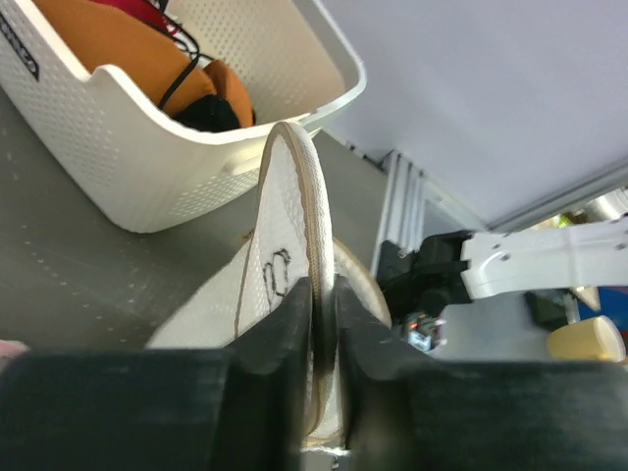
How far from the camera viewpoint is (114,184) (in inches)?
13.17

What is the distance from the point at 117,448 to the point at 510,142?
751 millimetres

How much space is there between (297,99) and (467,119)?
13.14 inches

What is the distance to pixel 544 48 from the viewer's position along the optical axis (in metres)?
0.538

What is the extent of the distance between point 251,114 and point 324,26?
0.129 m

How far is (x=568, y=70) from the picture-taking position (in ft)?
1.811

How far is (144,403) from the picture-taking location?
0.031 m

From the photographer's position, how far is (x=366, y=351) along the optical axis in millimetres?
76

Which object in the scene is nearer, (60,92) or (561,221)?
(60,92)

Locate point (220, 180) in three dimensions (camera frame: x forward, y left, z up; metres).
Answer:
(0.357, 0.092, 0.052)

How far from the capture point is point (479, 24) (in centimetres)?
53.3

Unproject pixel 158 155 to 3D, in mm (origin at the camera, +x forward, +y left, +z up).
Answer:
(275, 116, 58)

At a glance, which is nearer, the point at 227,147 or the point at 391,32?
the point at 227,147

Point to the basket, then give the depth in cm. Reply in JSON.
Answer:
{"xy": [148, 147], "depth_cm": 26.9}

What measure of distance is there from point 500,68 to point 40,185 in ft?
2.019

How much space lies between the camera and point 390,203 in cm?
66.7

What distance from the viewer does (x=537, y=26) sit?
519 millimetres

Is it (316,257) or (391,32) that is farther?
(391,32)
